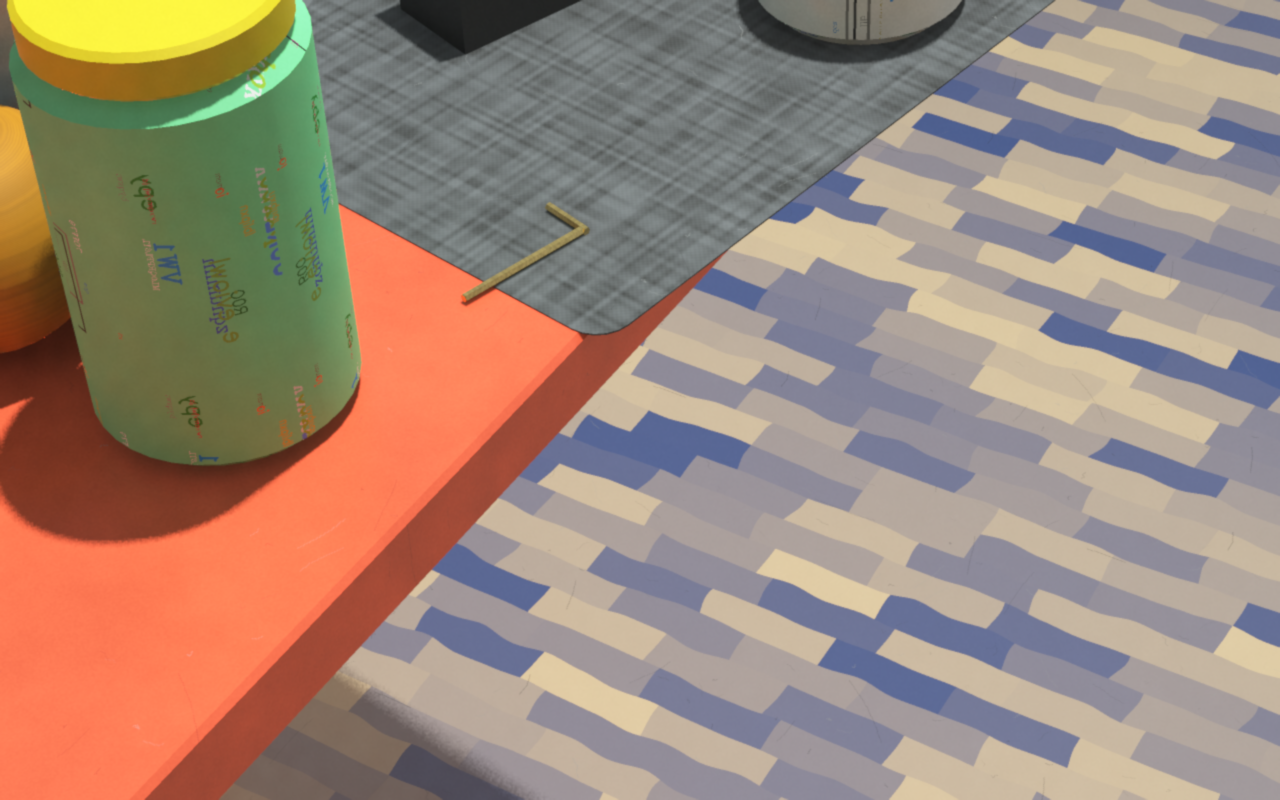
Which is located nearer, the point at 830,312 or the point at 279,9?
the point at 279,9

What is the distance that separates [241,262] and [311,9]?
255mm

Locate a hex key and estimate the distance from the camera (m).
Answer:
(535, 256), 0.788 m

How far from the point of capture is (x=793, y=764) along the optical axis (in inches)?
64.35

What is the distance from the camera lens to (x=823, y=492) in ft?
5.99

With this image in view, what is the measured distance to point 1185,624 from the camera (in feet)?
5.62

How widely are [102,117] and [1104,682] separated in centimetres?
116.0

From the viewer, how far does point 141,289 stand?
0.68m

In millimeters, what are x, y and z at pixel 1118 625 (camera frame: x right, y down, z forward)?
(329, 155, 1715)

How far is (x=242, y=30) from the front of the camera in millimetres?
638

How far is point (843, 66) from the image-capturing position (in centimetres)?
86.5

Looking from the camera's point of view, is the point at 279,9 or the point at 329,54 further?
the point at 329,54

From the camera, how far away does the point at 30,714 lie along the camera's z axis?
25.82 inches

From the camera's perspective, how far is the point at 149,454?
72.0 centimetres

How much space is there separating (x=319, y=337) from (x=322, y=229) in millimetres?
33

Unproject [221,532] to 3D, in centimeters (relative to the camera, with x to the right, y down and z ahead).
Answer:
(-11.8, 3.7, 70.4)

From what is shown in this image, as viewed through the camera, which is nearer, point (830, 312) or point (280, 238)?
point (280, 238)

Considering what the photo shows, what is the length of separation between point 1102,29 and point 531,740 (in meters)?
0.96
